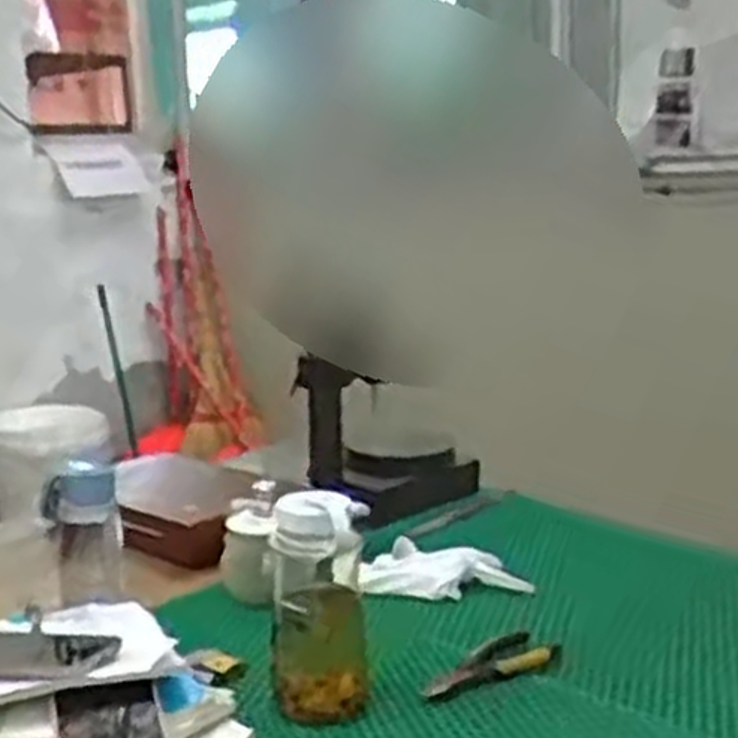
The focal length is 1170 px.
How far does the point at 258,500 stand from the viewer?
117.7 centimetres

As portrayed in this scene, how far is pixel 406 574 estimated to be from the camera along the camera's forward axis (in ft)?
3.901

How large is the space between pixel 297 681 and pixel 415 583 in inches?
10.95

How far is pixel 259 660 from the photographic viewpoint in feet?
3.612

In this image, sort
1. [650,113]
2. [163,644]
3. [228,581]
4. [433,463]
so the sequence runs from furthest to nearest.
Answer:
1. [650,113]
2. [433,463]
3. [228,581]
4. [163,644]

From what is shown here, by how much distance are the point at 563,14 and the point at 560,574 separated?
1381mm

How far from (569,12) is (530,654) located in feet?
5.141

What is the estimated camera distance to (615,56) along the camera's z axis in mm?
2350

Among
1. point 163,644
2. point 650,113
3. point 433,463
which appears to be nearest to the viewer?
point 163,644

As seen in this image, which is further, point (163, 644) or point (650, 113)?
point (650, 113)

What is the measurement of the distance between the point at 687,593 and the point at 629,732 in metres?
0.281

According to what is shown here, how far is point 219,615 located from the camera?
1128mm

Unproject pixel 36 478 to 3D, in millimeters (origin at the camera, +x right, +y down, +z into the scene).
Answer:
(-802, 264, 2777)

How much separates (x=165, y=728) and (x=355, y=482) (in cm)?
61.5

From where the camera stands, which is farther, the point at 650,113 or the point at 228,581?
the point at 650,113

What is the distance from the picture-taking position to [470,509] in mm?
1416

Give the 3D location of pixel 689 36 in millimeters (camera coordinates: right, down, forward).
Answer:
(621, -645, 2351)

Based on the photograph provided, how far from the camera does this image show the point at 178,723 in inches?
33.78

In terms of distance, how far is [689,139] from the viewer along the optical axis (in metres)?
2.432

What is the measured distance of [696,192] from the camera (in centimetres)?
243.2

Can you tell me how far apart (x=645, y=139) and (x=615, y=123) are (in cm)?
14.1

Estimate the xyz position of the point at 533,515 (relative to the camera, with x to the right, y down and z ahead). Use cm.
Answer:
(18.9, 17.0, 135.6)
